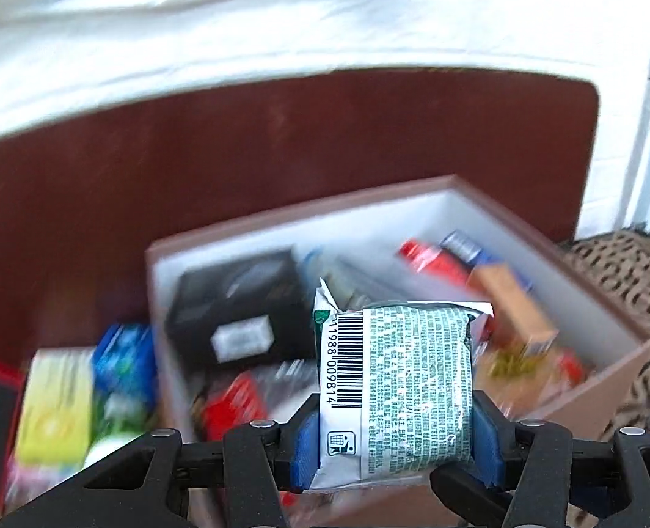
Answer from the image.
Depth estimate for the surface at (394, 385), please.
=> 13.0 centimetres
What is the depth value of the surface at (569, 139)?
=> 50.0 centimetres
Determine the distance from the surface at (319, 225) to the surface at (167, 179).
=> 14.5 centimetres
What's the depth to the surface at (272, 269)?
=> 36.2 centimetres
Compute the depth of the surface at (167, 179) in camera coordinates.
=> 35.9 centimetres
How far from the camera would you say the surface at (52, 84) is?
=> 30.3 centimetres
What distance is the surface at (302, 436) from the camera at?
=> 10.8 centimetres
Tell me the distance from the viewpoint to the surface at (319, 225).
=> 42.0 centimetres
